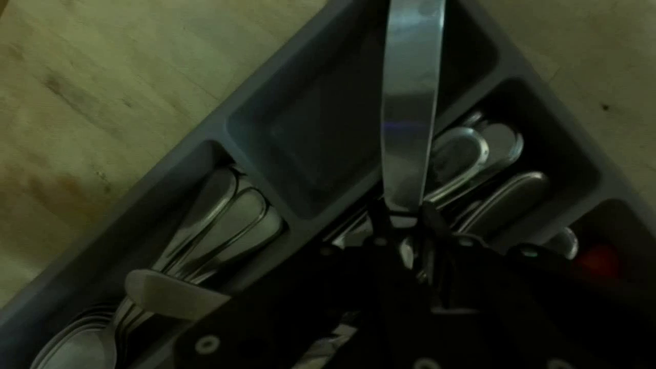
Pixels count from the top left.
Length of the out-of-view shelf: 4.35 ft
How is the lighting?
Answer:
Dim, with dark shadows.
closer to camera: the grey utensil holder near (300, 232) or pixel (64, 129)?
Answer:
the grey utensil holder near (300, 232)
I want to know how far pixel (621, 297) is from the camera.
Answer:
approximately 9.9 centimetres
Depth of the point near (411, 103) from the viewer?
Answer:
approximately 12.9 centimetres
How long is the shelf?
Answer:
4.35 ft
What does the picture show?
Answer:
A robot gripper is over a grey compartmented tray of metal cutlery on a wooden-looking surface.
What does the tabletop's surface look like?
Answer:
It is a pale, wood-like surface with darker streaks and small marks.
